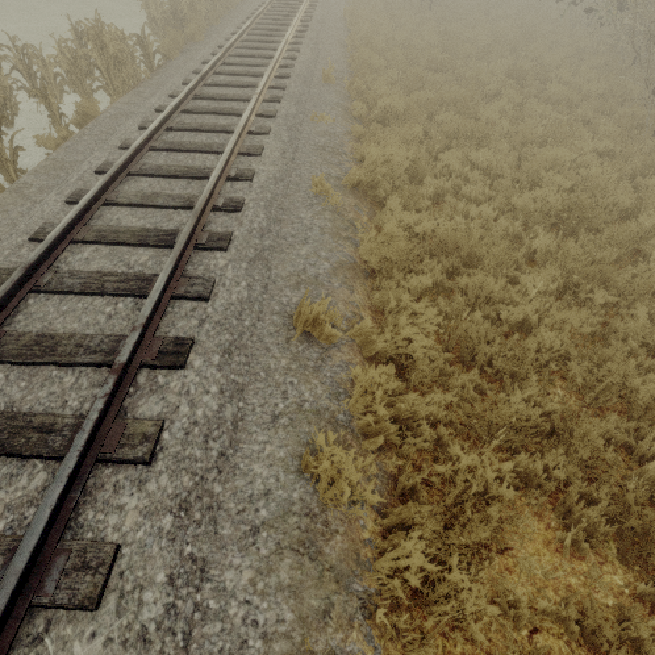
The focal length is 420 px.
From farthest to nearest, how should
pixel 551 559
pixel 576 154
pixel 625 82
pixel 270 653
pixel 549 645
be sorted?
pixel 625 82
pixel 576 154
pixel 551 559
pixel 549 645
pixel 270 653

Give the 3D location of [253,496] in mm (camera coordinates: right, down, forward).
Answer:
(-583, 1331, 3221)

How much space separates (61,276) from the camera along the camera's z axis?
15.9 feet

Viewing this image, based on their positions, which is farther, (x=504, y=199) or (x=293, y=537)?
(x=504, y=199)

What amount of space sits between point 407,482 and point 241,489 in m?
1.41

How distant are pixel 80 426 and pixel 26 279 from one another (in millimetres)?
2417

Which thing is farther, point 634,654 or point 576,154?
point 576,154

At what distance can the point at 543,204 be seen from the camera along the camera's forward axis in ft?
25.0

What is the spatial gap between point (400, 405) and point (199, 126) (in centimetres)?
716

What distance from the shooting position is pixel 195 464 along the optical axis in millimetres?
3289

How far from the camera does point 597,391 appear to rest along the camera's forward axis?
14.4ft

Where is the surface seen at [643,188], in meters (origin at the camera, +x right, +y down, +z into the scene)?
(6.23, -2.70, 8.45)

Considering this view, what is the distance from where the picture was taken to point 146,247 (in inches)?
213

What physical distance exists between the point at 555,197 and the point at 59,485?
7770mm

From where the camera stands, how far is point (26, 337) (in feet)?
13.5

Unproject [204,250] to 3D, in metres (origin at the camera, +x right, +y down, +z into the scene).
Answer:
(-1.56, -0.96, 5.41)

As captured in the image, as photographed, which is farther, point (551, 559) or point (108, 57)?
point (108, 57)

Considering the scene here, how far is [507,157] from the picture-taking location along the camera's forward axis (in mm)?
9004

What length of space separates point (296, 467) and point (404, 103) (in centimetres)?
1046

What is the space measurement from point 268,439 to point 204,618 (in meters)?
1.37

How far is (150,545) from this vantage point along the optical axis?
2.81 meters

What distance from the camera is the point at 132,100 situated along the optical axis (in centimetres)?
1004

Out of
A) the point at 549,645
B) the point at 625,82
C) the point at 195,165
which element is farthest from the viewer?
the point at 625,82
